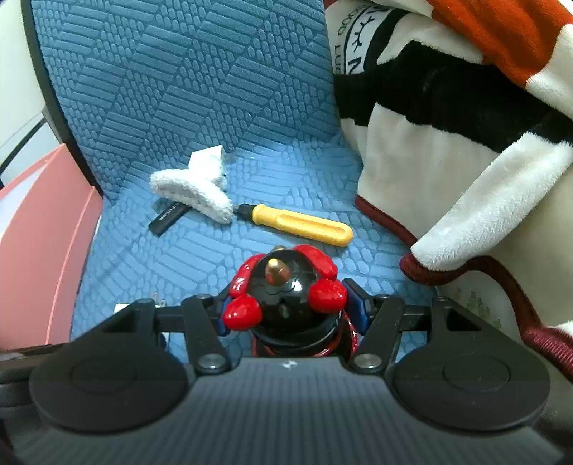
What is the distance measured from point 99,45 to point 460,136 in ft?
1.204

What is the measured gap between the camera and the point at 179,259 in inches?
9.45

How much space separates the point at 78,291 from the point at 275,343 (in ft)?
0.884

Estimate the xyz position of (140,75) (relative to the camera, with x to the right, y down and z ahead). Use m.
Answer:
(-0.178, -0.173, 0.243)

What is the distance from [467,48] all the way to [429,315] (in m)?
0.154

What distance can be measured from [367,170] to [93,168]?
0.350 metres

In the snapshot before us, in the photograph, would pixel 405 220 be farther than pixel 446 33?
Yes

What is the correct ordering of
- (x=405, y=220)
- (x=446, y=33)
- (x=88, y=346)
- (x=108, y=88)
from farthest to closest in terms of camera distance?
(x=108, y=88), (x=405, y=220), (x=446, y=33), (x=88, y=346)

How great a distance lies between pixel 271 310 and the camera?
10.2cm

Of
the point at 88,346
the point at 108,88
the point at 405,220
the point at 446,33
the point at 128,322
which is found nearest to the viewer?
the point at 88,346

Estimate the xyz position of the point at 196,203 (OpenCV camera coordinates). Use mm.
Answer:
(-99, -20, 270)

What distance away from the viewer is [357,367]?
5.5cm

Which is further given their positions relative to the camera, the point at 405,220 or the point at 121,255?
the point at 121,255

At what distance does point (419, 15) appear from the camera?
0.143m

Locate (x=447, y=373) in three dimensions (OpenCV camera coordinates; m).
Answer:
(0.036, 0.035, 0.046)

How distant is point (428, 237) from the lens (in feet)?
0.389

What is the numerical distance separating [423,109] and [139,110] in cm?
30.9

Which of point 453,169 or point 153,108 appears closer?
point 453,169

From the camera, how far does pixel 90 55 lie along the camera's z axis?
0.202 metres

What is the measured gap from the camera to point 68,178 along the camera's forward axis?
0.255 meters

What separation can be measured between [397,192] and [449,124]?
0.248ft

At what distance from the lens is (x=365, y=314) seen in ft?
0.307

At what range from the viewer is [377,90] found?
0.202 meters
